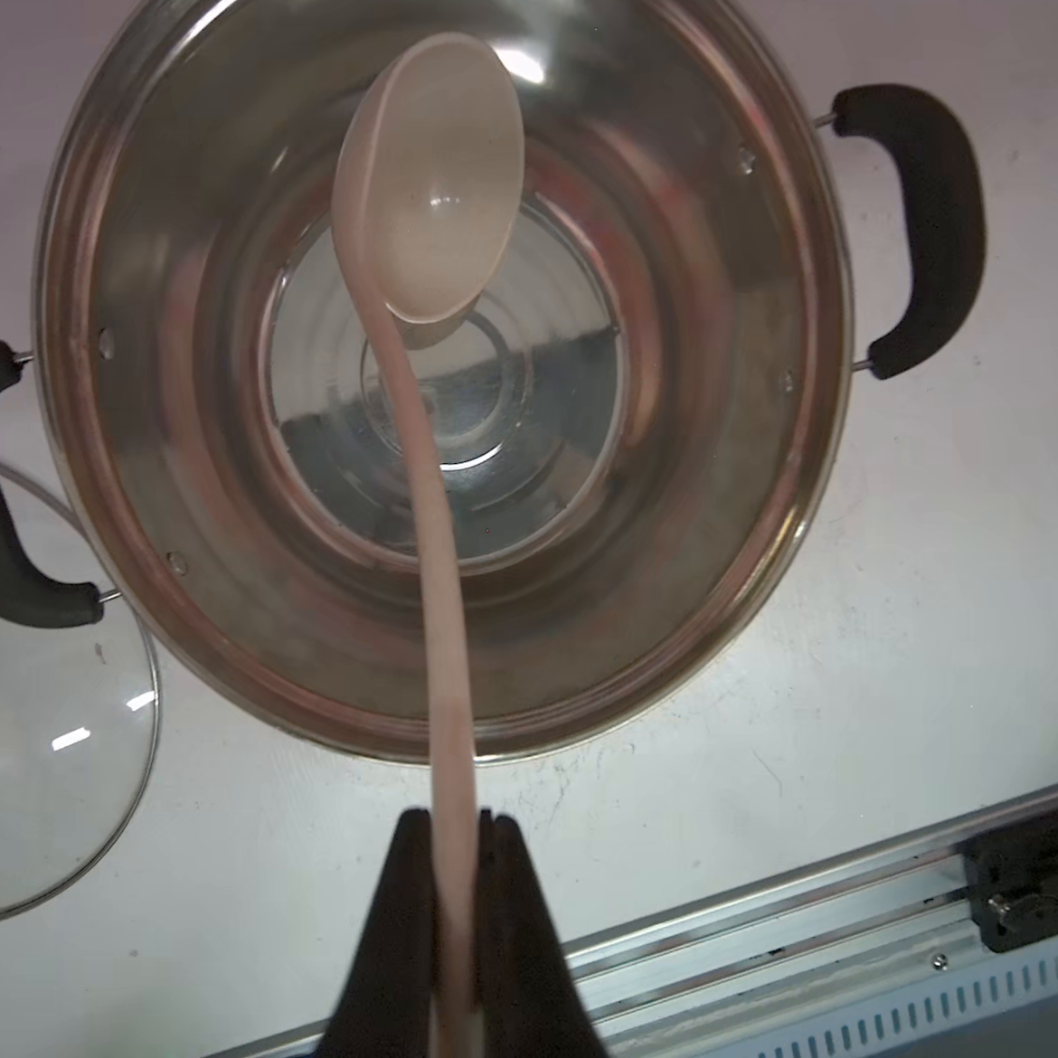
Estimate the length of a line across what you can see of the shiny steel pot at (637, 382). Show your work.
Real size ≈ 27.2 cm
Edges: (65, 138), (800, 538)
Size in the image = √((800 - 65)² + (538 - 138)²) = 837 px
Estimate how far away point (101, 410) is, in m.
0.203
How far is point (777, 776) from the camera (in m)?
0.359
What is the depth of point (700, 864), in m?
0.363
